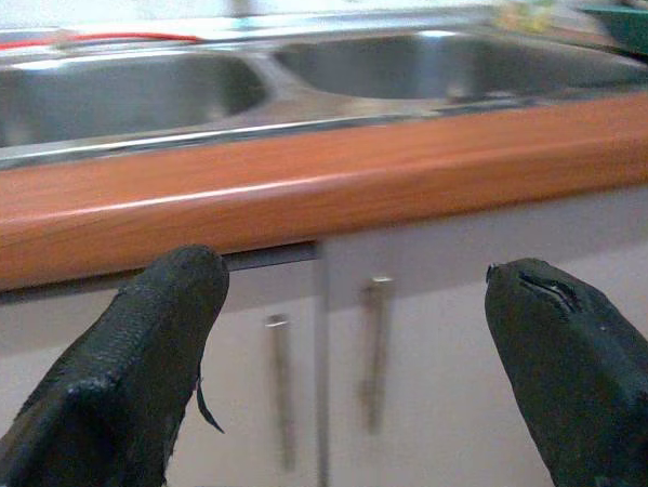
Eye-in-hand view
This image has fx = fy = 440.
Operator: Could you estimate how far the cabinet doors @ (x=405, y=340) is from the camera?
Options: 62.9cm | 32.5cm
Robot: 32.5cm
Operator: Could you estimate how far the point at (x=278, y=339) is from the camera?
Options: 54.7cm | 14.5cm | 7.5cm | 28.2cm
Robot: 28.2cm
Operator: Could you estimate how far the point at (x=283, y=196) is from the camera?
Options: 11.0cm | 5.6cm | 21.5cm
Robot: 21.5cm
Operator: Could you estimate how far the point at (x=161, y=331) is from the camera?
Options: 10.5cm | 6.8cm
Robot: 6.8cm
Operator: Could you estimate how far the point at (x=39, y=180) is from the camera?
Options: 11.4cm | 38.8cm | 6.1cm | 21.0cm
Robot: 21.0cm
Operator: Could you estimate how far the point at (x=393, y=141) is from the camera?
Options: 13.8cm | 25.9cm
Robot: 25.9cm
